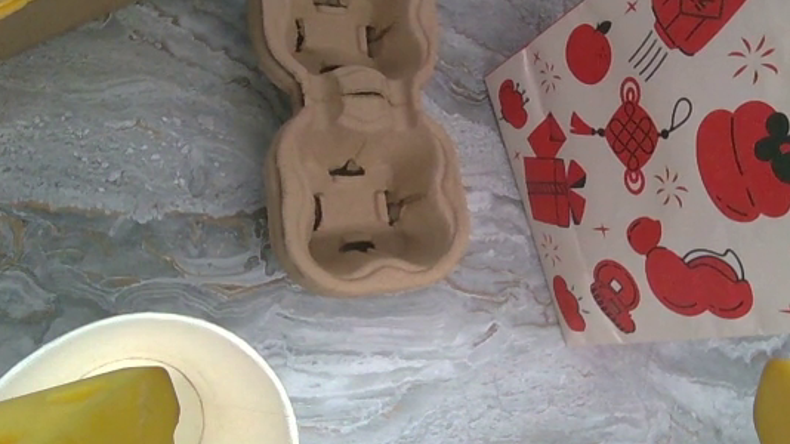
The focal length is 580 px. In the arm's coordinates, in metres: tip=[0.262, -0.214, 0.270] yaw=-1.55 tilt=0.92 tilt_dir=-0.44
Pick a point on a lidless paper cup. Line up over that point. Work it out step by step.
Lidless paper cup: at (196, 415)
Going straight down, the gripper lands at: (288, 391)
Error right in the picture ~ -0.013 m
Error up in the picture ~ -0.011 m
Picture right, in the arm's axes = (cos(yaw), sin(yaw)) = (cos(-1.55), sin(-1.55)) = (0.021, -1.000)
Picture up, in the arm's axes = (-sin(yaw), cos(yaw)) = (1.000, 0.021)
Move = error right * picture right + error up * picture up = -0.013 * (0.021, -1.000) + (-0.011) * (1.000, 0.021) = (-0.011, 0.013) m
Goal = tip + move = (0.262, -0.214) + (-0.011, 0.013) = (0.251, -0.201) m
Length of the move = sqrt((-0.011)**2 + 0.013**2) = 0.017 m
Lined up already (within 0.02 m)? 0.017 < 0.02, so yes
